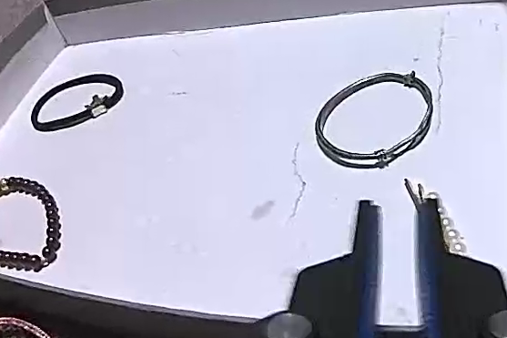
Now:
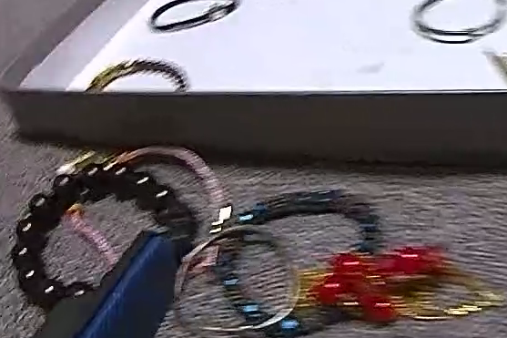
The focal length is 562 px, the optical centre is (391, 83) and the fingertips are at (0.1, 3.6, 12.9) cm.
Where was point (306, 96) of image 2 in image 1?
[166, 313]
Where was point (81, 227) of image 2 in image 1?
out of view
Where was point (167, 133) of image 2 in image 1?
[32, 303]
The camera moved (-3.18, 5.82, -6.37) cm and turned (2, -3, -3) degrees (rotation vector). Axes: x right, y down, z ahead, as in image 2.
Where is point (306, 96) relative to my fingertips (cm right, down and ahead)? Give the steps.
Same point in image 1: (166, 313)
Lens distortion: too large to triangulate
Estimated depth ≈ 19.8 cm
Right of the camera = (x − centre x) × depth ÷ focal length = (306 − 391) × 19.8 ÷ 562 = -3.0 cm
Down from the camera = (y − centre y) × depth ÷ focal length = (96 − 83) × 19.8 ÷ 562 = 0.5 cm
From the fingertips = (right, down, depth) − fingertips = (-3.0, 0.5, 19.8) − (0.1, 3.6, 12.9) = (-3.1, -3.1, 6.9) cm
Between the fingers? no
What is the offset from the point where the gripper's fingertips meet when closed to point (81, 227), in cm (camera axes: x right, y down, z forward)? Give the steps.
Same point in image 1: out of view, so can't triangulate
Estimated depth ≈ 20.5 cm
Right of the camera ≈ -13.1 cm
Down from the camera ≈ 6.0 cm
From the fingertips = (right, down, depth) − fingertips = (-13.1, 6.0, 20.5) − (0.1, 3.6, 12.9) = (-13.2, 2.4, 7.6) cm
Between the fingers? no
